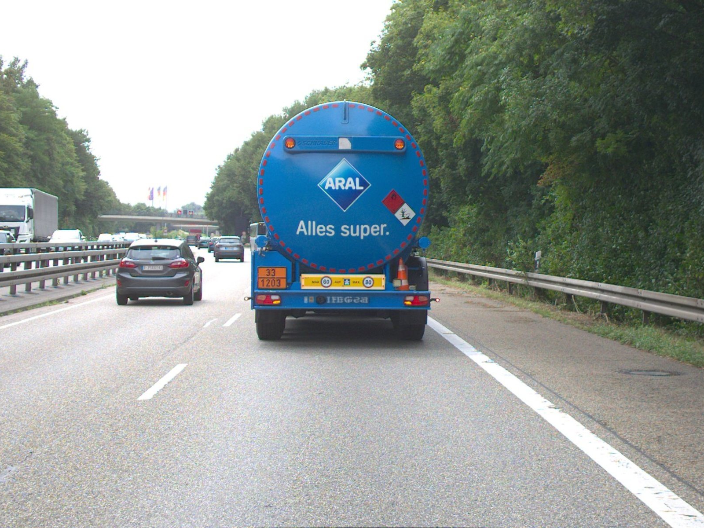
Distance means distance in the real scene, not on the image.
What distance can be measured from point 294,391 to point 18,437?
4063mm

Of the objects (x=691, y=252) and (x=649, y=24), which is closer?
(x=649, y=24)

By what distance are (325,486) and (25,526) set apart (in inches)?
81.3

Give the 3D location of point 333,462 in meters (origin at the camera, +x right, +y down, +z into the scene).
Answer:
(-0.12, 1.35, 10.34)

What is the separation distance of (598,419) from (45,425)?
460 centimetres

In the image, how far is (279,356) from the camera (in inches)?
762

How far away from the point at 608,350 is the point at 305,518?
1309 cm

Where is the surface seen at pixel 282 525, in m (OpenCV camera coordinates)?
(-0.37, 1.39, 8.10)

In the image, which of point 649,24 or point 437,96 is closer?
point 649,24

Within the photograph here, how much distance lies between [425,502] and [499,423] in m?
3.92

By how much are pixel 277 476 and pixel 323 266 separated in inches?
415

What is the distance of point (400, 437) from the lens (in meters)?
11.6

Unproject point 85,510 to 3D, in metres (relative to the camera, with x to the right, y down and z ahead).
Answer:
(-1.48, 1.36, 8.41)

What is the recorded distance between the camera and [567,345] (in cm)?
2186

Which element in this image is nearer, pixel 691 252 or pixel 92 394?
pixel 92 394

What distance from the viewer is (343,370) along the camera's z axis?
17.3 m

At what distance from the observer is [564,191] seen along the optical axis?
48382 millimetres

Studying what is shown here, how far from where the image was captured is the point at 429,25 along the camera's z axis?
204ft

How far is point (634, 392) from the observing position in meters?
15.2

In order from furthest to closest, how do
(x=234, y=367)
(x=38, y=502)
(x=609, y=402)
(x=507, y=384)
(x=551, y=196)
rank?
(x=551, y=196)
(x=234, y=367)
(x=507, y=384)
(x=609, y=402)
(x=38, y=502)

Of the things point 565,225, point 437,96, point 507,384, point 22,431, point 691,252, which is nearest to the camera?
point 22,431

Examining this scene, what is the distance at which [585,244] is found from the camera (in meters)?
42.7

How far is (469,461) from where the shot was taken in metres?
10.3
